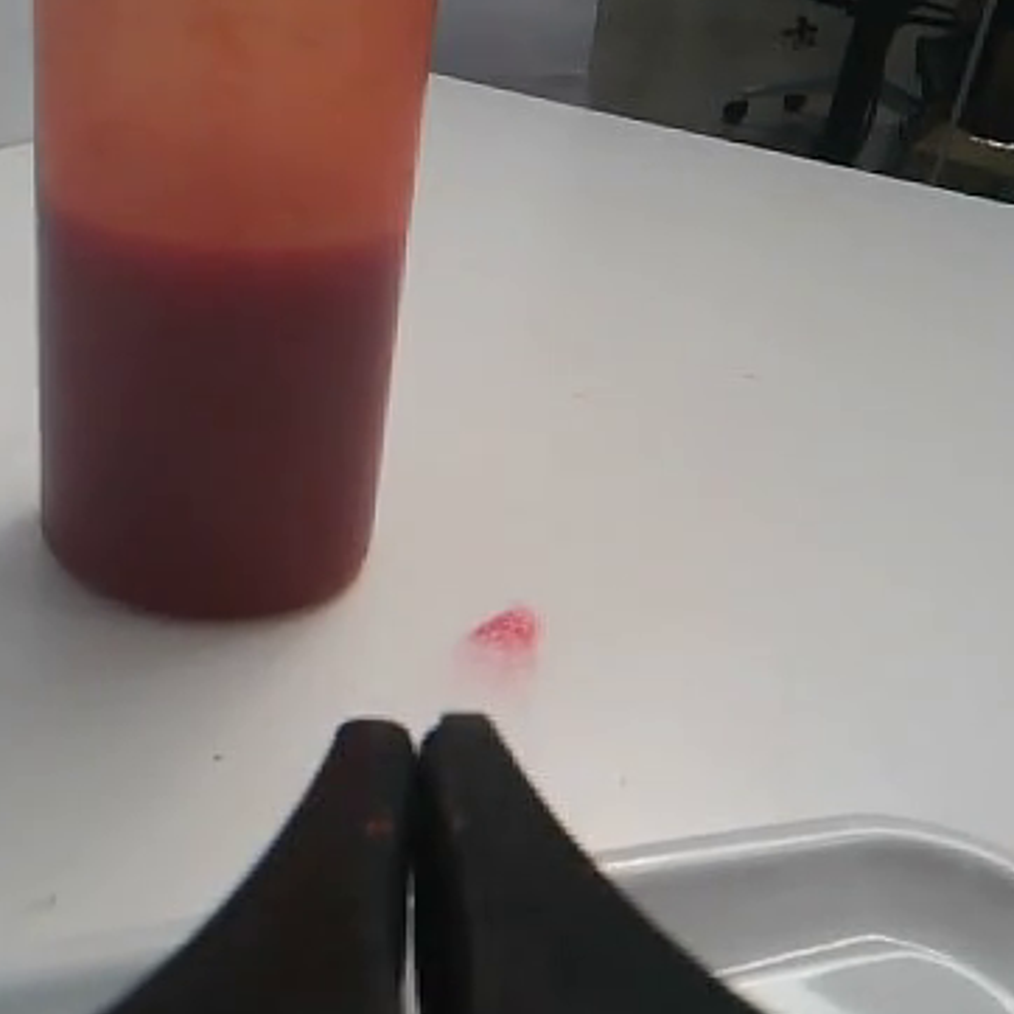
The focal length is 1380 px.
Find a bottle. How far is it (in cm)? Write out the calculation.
Pixel: (233, 261)
Endpoints: (40, 256), (404, 256)
Size in pixels = 404 − 40 = 364 px
Real size ≈ 6.4 cm
Depth = focal length × real size ÷ size in pixels = 1380 × 6.4 ÷ 364 = 24.3 cm
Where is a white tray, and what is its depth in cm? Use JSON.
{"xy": [976, 970], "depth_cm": 21.0}
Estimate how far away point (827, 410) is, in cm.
39.9
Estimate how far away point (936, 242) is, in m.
0.57
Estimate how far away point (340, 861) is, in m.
0.09
